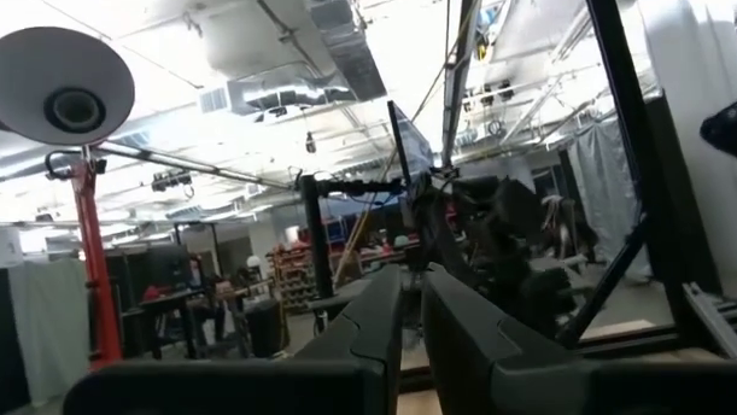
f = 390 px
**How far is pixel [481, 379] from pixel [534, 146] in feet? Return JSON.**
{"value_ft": 17.3}

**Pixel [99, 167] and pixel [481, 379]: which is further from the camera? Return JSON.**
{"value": "pixel [99, 167]"}

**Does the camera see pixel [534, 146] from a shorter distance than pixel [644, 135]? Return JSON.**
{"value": false}

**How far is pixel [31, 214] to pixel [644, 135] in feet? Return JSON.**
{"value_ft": 18.9}

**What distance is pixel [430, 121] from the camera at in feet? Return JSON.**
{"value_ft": 14.3}

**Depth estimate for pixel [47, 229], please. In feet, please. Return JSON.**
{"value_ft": 14.7}

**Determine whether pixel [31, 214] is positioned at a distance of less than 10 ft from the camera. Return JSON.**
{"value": false}

